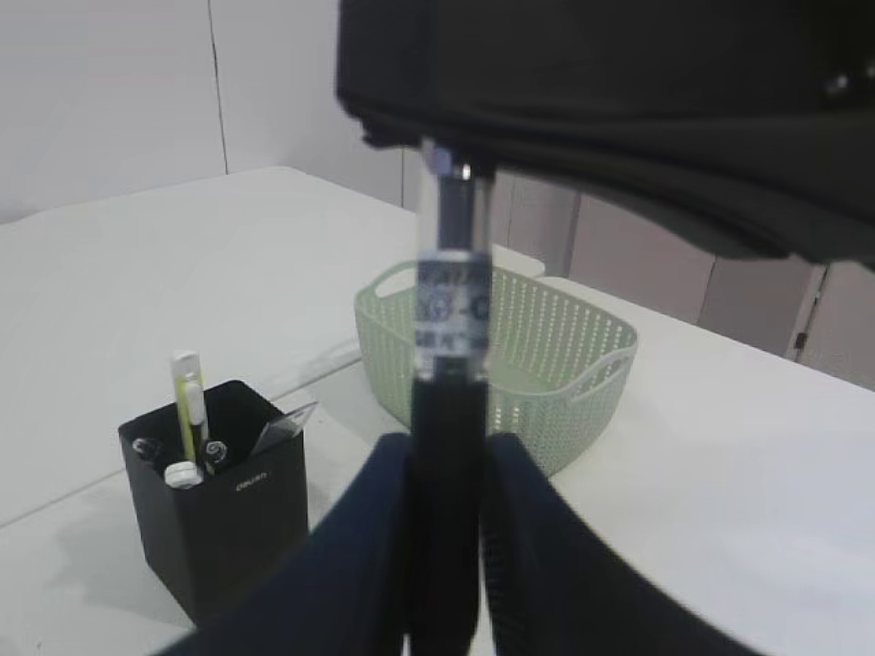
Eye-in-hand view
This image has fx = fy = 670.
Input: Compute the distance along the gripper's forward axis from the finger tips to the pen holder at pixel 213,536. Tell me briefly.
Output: Approximately 18.2 cm.
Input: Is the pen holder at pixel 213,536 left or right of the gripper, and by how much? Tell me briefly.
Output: From here, 12.0 cm left.
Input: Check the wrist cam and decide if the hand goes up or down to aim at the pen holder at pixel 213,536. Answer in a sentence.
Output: It's down.
